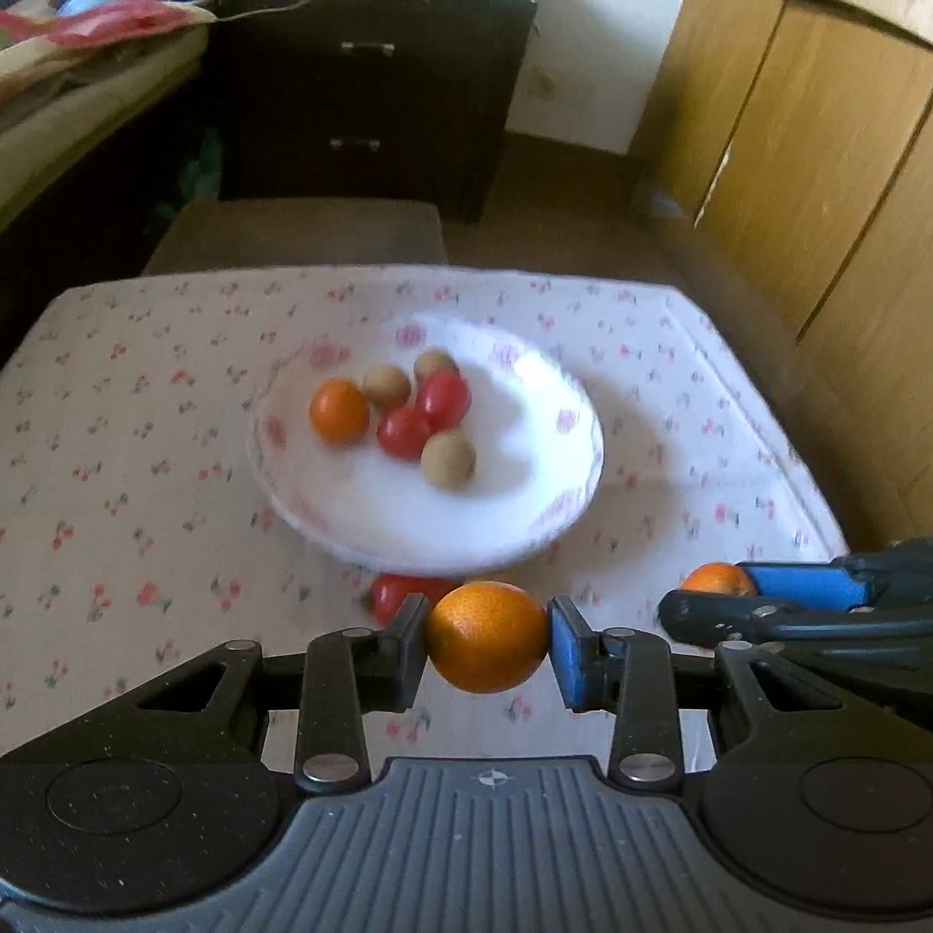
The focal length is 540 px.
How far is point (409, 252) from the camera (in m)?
0.442
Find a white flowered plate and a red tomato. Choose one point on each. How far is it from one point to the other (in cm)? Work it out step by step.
White flowered plate: at (368, 507), depth ~ 26.1 cm
Red tomato: at (443, 396), depth ~ 28.4 cm
Gap across the image ~ 6.8 cm
Depth gap = 28.4 - 26.1 = 2.3 cm
Total distance = sqrt(gap across the image**2 + depth gap**2) = sqrt(6.8**2 + 2.3**2) = 7.2 cm
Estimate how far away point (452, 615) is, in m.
0.134
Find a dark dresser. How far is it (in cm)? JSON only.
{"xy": [356, 98], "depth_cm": 75.0}
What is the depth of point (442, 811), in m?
0.053
